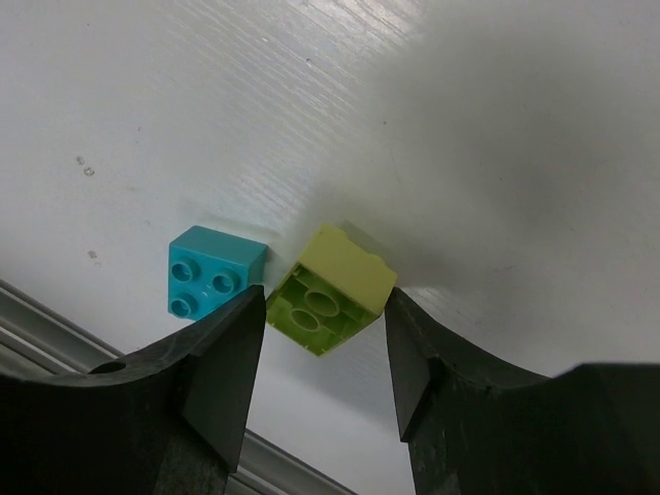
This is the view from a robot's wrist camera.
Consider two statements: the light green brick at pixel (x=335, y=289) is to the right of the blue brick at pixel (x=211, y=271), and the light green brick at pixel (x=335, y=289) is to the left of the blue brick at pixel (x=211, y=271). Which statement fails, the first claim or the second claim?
the second claim
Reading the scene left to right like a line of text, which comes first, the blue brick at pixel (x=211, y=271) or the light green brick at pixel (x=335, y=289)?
the blue brick
